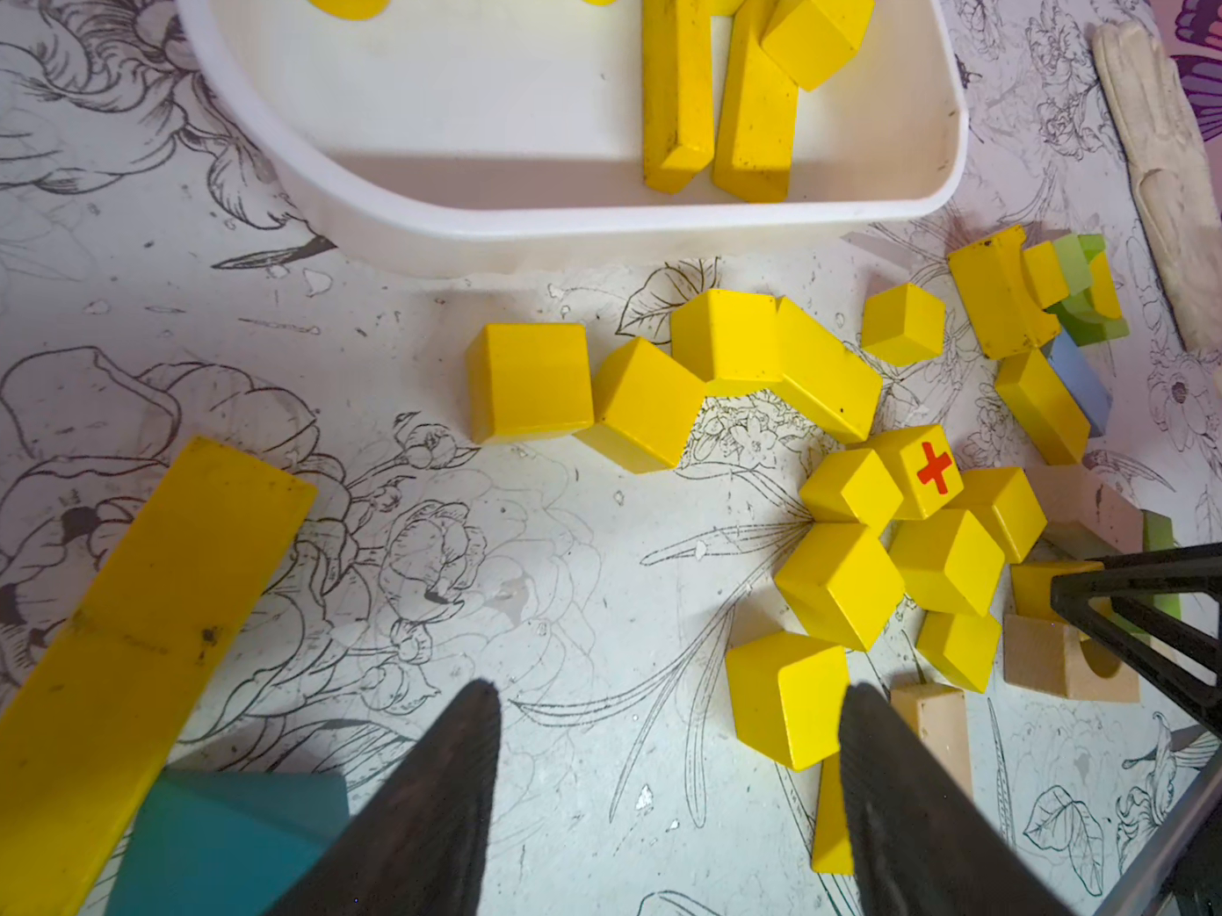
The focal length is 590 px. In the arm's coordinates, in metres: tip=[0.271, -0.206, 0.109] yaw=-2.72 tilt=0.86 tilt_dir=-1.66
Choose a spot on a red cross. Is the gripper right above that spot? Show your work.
Red cross: pixel (941, 463)
Spot straight below the gripper: (512, 637)
Offset right in the picture ≈ 0.162 m
Offset up in the picture ≈ 0.056 m
Picture right, in the arm's axes = (cos(yaw), sin(yaw)) = (cos(-2.72), sin(-2.72)) = (-0.912, -0.409)
Picture up, in the arm's axes = (-sin(yaw), cos(yaw)) = (0.409, -0.912)
Move = offset right · picture right + offset up · picture up = 0.162 · (-0.912, -0.409) + 0.056 · (0.409, -0.912) = (-0.125, -0.117) m
Goal = tip + move = (0.271, -0.206) + (-0.125, -0.117) = (0.146, -0.323) m
Distance to move = √((-0.125)² + (-0.117)²) = 0.171 m
Lined up (within 0.02 m)? 0.171 ≥ 0.02, so no
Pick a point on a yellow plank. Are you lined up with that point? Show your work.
Yellow plank: pixel (10, 854)
Spot straight below the gripper: (512, 637)
Offset right in the picture ≈ -0.099 m
Offset up in the picture ≈ -0.030 m
Picture right, in the arm's axes = (cos(yaw), sin(yaw)) = (cos(-2.72), sin(-2.72)) = (-0.912, -0.409)
Picture up, in the arm's axes = (-sin(yaw), cos(yaw)) = (0.409, -0.912)
Move = offset right · picture right + offset up · picture up = -0.099 · (-0.912, -0.409) + (-0.030) · (0.409, -0.912) = (0.078, 0.068) m
Goal = tip + move = (0.271, -0.206) + (0.078, 0.068) = (0.349, -0.138) m
Distance to move = √(0.078² + 0.068²) = 0.103 m
Lined up (within 0.02 m)? 0.103 ≥ 0.02, so no
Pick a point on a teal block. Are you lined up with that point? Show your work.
Teal block: pixel (232, 833)
Spot straight below the gripper: (512, 637)
Offset right in the picture ≈ -0.062 m
Offset up in the picture ≈ -0.031 m
Picture right, in the arm's axes = (cos(yaw), sin(yaw)) = (cos(-2.72), sin(-2.72)) = (-0.912, -0.409)
Picture up, in the arm's axes = (-sin(yaw), cos(yaw)) = (0.409, -0.912)
Move = offset right · picture right + offset up · picture up = -0.062 · (-0.912, -0.409) + (-0.031) · (0.409, -0.912) = (0.044, 0.054) m
Goal = tip + move = (0.271, -0.206) + (0.044, 0.054) = (0.315, -0.152) m
Distance to move = √(0.044² + 0.054²) = 0.070 m
Lined up (within 0.02 m)? 0.070 ≥ 0.02, so no
